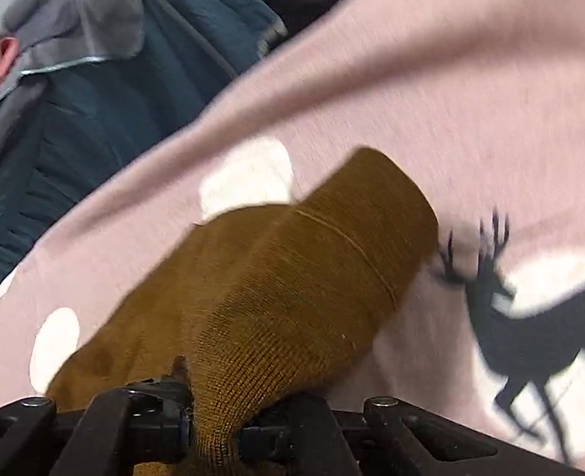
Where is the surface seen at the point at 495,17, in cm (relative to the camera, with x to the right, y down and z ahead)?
(9.5, -9.7, 18.7)

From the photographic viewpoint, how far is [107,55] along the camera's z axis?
0.627 m

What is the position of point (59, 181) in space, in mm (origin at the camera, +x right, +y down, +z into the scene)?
(-429, -108, 817)

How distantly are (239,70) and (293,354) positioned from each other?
2.474 feet

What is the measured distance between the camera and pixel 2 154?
28.21 inches

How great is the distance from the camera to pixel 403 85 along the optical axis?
22.5 centimetres

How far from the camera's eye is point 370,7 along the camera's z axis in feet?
0.799

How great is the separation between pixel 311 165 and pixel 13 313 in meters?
0.341

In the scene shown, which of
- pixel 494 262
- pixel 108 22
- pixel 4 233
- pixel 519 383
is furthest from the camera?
pixel 4 233

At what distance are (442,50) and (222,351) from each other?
17.8 cm

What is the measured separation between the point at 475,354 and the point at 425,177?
0.260ft

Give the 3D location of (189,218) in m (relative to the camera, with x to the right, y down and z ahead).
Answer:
(-0.064, -0.012, 0.297)

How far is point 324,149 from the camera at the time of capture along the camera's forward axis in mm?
245

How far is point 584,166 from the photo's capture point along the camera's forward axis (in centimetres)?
15.4

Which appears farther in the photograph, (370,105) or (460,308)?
(370,105)

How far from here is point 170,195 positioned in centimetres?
32.2

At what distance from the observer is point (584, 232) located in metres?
0.147

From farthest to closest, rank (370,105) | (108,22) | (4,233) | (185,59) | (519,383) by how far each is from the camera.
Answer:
(4,233) > (185,59) > (108,22) > (370,105) > (519,383)

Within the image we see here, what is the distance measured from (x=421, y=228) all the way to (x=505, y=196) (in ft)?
0.186

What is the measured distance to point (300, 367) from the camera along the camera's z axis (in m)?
0.100

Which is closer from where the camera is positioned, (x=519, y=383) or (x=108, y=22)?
(x=519, y=383)

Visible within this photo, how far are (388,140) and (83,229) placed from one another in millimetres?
277

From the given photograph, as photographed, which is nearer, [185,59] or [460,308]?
[460,308]
